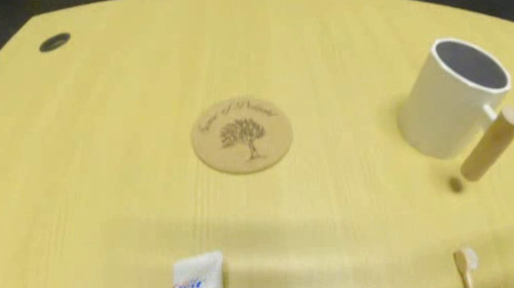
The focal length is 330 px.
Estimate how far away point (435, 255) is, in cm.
25.3
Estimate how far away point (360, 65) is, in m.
0.418
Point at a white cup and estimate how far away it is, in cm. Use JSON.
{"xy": [463, 83], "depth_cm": 23.9}
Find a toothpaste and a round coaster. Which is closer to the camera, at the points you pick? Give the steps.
Toothpaste: at (198, 271), depth ≈ 22.4 cm
Round coaster: at (243, 127), depth ≈ 32.5 cm
Depths: 22.4 < 32.5
Closer to the camera: toothpaste
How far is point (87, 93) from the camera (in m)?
0.354
